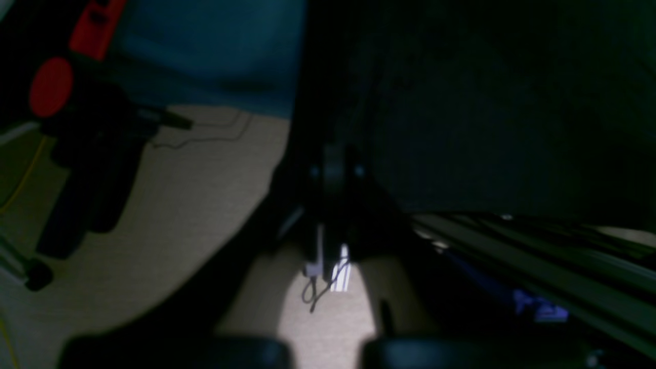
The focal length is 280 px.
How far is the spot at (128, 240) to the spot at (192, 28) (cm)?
92.6
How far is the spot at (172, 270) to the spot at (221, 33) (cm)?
93.2
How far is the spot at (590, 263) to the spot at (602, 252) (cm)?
1.4
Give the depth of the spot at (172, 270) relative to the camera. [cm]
87.3
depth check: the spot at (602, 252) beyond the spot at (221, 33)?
yes
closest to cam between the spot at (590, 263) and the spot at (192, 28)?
spot at (192, 28)
